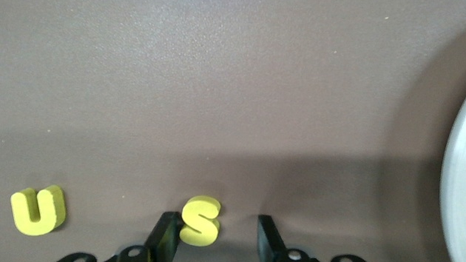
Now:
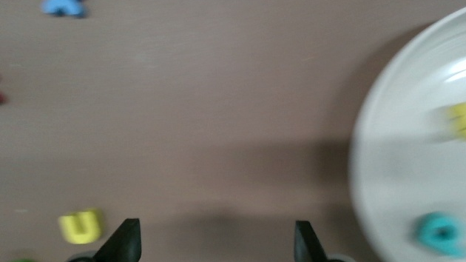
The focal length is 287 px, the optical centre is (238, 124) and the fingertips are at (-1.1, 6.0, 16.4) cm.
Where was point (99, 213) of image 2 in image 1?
[65, 196]
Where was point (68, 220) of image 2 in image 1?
[25, 200]
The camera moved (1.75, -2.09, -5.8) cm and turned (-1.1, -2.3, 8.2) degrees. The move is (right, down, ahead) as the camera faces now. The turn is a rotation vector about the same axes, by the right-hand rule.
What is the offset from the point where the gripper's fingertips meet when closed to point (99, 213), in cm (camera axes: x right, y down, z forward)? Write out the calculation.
Match in image 1: (65, 196)
Lens distortion: small
With the camera's turn undone = (65, 196) rotated by (1.1, 2.3, -8.2) degrees = (92, 211)
Shift in x = 92 - 99 = -7 px, too small to triangulate
Depth by eye ≈ 22.1 cm
Right of the camera = (x - centre x) · depth / focal length = (99 - 238) · 22.1 / 287 = -10.7 cm
Down from the camera = (y - centre y) · depth / focal length = (213 - 124) · 22.1 / 287 = 6.9 cm
From the fingertips = (right, down, depth) - fingertips = (-10.7, 6.9, 22.1) - (-1.1, 6.0, 16.4) = (-9.6, 0.9, 5.7) cm
Between the fingers? no
